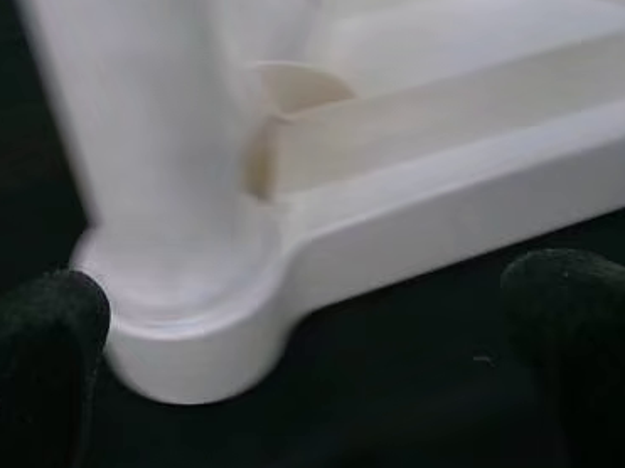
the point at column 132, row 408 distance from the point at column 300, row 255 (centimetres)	7.0
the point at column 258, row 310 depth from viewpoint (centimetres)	19.4
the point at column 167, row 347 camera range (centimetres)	18.1
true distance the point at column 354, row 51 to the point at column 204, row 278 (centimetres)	19.8
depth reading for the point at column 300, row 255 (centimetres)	21.4
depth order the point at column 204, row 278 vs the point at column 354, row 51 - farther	point at column 354, row 51
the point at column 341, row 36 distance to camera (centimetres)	34.5
